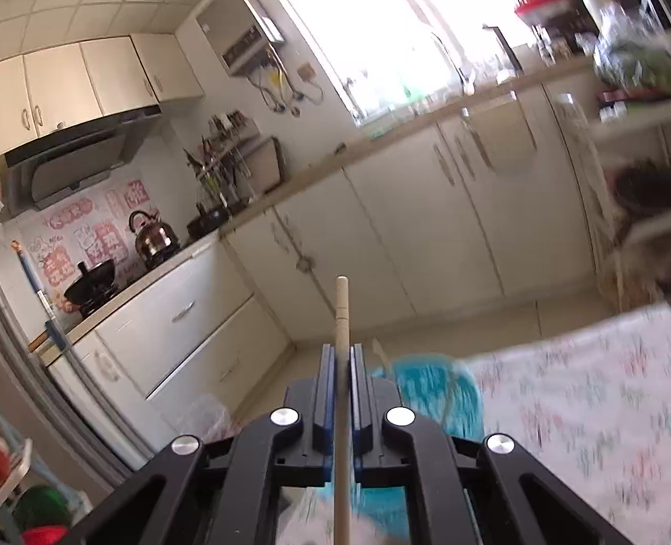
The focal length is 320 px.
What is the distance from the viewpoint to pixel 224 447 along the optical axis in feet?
0.236

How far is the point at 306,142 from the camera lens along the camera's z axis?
1.653 m

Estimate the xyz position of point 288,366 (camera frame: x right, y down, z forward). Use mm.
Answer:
(-247, 485, 1595)

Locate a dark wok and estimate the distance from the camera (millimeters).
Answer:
(91, 283), 1056 millimeters

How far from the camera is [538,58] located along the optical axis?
941mm

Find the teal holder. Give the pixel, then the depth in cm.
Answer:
[439, 396], 21.5 cm

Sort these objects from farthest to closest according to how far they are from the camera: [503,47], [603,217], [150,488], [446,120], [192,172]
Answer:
[192,172], [503,47], [446,120], [603,217], [150,488]

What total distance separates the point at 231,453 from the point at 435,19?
1703 millimetres

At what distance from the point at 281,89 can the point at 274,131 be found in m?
0.259

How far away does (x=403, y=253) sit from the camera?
3.784 ft

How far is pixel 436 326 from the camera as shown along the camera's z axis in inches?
49.64

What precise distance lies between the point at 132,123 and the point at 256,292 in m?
1.124

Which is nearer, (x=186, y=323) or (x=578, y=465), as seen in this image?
(x=578, y=465)

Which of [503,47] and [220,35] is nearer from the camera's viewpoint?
[503,47]

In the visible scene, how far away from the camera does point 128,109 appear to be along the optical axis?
1.209 m

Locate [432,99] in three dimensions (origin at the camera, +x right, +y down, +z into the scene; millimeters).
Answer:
(457, -830, 1311)

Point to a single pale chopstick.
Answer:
[341, 313]

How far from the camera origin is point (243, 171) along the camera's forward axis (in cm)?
177.7

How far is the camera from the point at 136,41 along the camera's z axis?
1305 millimetres

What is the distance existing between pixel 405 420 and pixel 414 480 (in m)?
0.018
